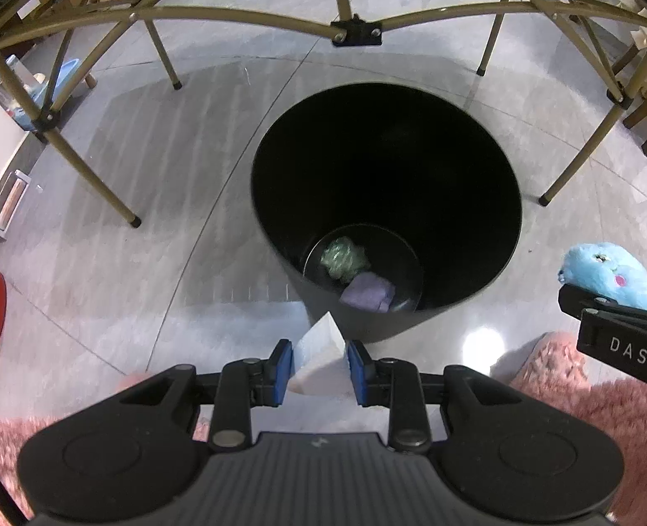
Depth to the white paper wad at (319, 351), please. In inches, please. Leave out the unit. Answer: 5.2
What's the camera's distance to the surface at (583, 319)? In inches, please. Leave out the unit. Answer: 4.8
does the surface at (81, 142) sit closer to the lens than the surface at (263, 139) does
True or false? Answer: False
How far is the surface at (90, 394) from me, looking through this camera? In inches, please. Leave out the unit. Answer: 16.7
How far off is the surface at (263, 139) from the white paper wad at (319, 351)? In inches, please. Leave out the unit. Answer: 7.0
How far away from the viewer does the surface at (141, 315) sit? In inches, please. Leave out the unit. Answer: 18.7
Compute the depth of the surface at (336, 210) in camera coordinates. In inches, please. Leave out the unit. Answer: 18.1
